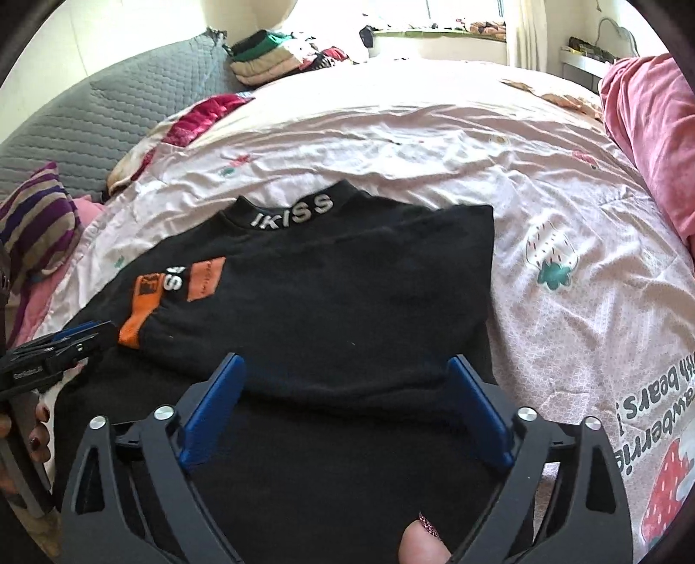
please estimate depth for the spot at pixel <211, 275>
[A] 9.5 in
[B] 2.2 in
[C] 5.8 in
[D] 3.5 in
A
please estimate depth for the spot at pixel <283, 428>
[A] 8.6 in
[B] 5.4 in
B
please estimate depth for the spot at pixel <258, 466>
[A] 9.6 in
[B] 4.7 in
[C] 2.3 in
B
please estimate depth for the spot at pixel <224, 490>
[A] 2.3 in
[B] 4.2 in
B
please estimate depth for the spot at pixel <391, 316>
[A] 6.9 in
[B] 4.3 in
A
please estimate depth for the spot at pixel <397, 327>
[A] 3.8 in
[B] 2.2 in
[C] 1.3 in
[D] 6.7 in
D
